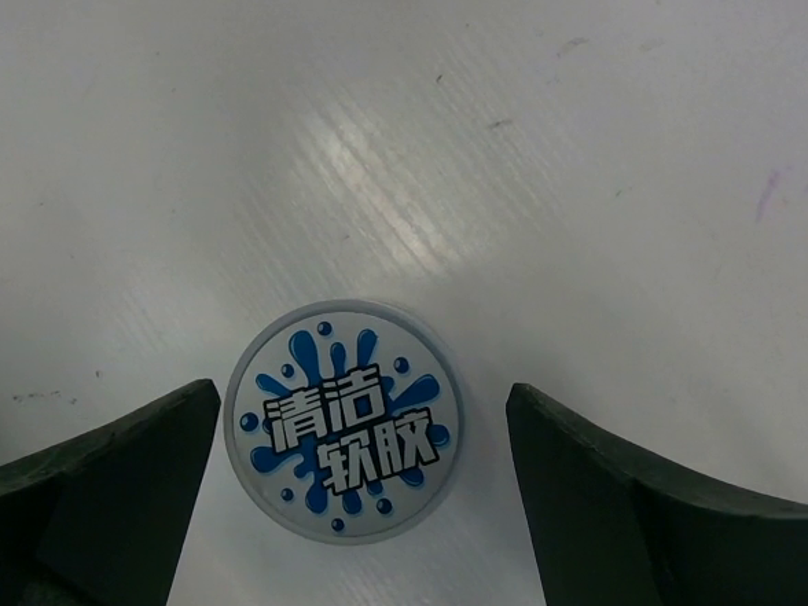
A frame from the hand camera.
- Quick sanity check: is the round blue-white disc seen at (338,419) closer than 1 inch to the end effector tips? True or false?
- true
